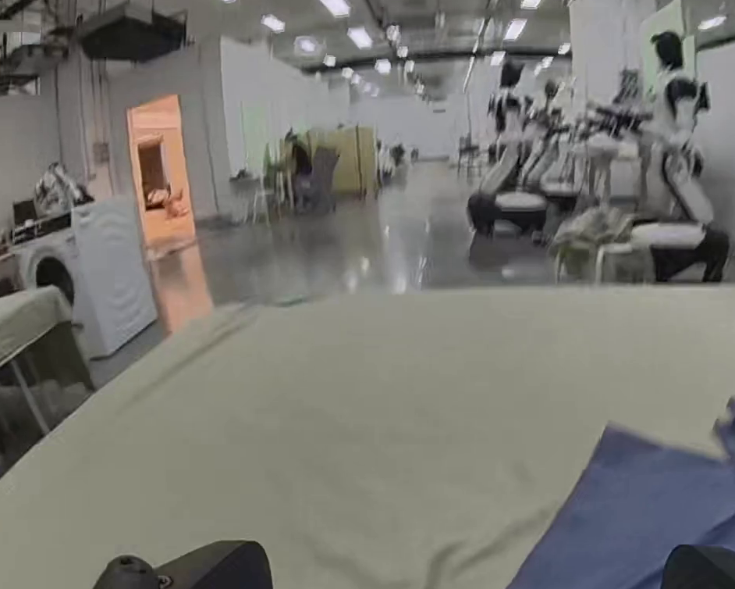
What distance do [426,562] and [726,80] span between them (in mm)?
4287

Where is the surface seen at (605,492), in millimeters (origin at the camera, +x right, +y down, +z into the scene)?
(240, 204, 378)

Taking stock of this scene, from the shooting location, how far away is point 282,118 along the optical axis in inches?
310.95

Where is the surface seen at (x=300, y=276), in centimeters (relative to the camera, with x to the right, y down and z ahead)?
(-54.2, -15.1, 355.8)

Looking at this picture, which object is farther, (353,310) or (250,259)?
(250,259)

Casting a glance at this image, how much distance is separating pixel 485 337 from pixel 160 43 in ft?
24.867

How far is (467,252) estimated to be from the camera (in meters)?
3.581

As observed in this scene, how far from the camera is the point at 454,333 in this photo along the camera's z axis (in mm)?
839

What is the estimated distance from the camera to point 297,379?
0.754 metres

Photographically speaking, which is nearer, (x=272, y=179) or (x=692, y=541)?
(x=692, y=541)

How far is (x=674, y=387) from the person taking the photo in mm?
541

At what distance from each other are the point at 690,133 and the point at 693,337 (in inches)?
78.34

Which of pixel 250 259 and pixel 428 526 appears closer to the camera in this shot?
pixel 428 526

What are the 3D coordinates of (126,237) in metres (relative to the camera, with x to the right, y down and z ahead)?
(-1.499, -0.373, 2.525)

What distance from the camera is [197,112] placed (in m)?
6.762

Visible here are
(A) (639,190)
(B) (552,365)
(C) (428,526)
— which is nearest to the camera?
(C) (428,526)

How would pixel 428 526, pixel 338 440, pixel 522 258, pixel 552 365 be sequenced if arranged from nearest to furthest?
pixel 428 526 < pixel 338 440 < pixel 552 365 < pixel 522 258

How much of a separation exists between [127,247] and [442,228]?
3.211m

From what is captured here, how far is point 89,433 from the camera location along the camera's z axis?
26.50 inches

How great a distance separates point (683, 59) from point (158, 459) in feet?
9.899

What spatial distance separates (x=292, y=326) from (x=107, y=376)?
1.654 meters

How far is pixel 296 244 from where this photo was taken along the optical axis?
495.0 centimetres

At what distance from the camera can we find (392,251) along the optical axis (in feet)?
13.221
